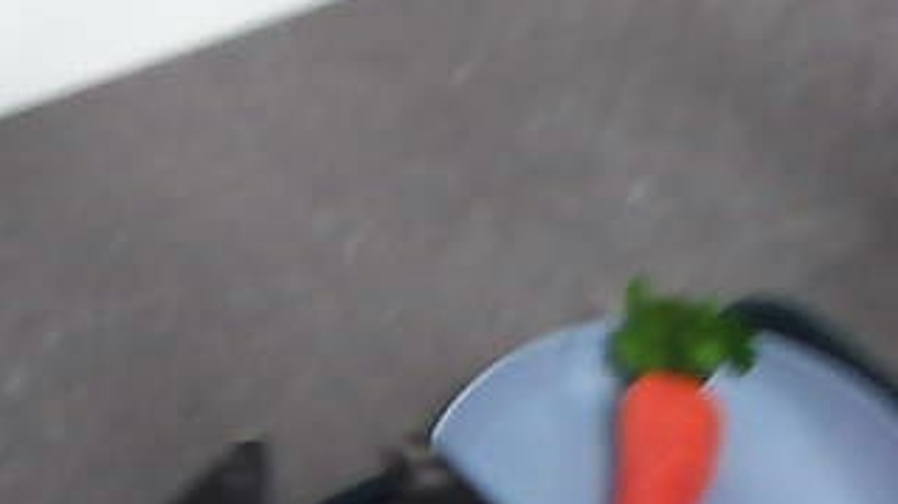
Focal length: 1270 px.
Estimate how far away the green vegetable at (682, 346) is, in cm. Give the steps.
Real size ≈ 5.9 cm
Edges: (621, 326), (750, 368)
Size in the image = √((750 − 621)² + (368 − 326)²) = 136 px
Depth = focal length × real size ÷ size in the image = 1270 × 5.9 ÷ 136 = 55.1 cm
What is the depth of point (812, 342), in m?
0.604
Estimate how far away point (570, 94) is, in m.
0.780
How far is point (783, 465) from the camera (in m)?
0.545
